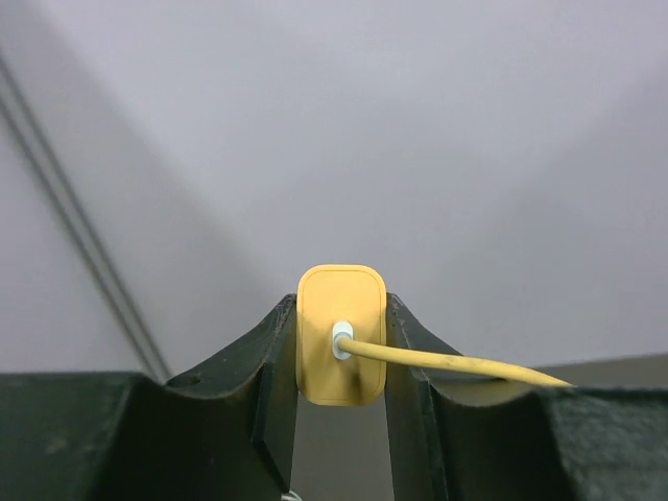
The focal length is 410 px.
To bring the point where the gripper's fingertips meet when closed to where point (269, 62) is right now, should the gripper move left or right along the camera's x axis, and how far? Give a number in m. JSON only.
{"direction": "left", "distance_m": 0.085}

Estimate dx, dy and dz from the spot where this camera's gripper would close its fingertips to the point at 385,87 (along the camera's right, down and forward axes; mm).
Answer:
(57, -224, 359)

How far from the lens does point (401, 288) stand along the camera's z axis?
0.667 metres

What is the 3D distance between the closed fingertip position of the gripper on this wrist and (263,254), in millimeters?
500

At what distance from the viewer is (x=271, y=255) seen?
636 mm

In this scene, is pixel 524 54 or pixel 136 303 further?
pixel 136 303

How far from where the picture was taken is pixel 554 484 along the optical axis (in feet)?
0.115

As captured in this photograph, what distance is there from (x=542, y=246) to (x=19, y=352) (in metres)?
0.723

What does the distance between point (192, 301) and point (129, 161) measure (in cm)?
24.7

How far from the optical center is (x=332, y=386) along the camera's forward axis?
0.128m

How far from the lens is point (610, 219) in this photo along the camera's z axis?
1.960 ft

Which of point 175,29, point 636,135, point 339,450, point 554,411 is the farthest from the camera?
point 339,450

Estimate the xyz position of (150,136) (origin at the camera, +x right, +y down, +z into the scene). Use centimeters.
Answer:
(-25.1, -15.3, 53.9)

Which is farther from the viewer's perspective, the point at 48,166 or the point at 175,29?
the point at 48,166

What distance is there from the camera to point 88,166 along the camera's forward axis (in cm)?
56.2

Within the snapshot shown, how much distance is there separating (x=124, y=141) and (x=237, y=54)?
195 mm

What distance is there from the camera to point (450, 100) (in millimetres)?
514

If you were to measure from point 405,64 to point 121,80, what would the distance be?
0.352m

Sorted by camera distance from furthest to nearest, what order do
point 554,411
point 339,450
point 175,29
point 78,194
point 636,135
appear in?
1. point 339,450
2. point 78,194
3. point 636,135
4. point 175,29
5. point 554,411

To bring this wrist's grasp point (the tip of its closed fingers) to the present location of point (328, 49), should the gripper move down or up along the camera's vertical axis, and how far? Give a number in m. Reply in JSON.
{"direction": "up", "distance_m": 0.261}

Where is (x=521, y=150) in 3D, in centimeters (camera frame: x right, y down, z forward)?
(24.5, -13.5, 54.5)

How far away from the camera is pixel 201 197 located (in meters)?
0.586

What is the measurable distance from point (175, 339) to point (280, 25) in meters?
0.544

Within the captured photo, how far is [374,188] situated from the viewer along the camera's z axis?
1.889ft

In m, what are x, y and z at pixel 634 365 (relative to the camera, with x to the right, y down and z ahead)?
(0.540, 0.210, 0.738)

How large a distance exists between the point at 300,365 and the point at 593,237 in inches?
24.79

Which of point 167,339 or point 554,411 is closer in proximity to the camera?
point 554,411
